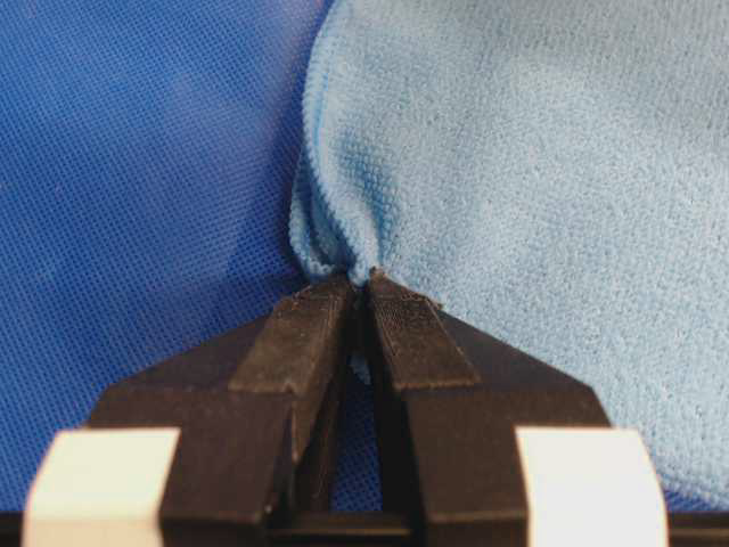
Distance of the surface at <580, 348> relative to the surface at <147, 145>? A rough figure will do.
0.11 m.
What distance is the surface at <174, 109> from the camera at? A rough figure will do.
0.16 m.
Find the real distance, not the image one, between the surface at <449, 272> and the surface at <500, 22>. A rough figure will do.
0.06 m.
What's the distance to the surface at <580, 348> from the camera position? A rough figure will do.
0.16 m.
